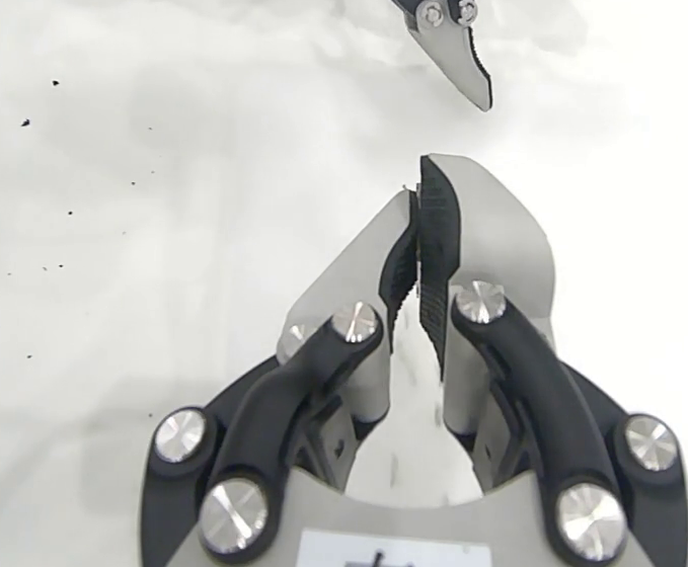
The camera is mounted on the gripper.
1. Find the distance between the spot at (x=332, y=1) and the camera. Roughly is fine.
218 millimeters
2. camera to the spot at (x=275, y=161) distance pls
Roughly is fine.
200 millimeters
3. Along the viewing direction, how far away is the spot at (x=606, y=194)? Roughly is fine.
207 millimeters
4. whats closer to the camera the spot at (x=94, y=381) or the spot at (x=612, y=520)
the spot at (x=612, y=520)
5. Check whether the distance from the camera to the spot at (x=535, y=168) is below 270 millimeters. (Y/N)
Y
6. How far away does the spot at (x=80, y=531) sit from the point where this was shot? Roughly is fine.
174 millimeters
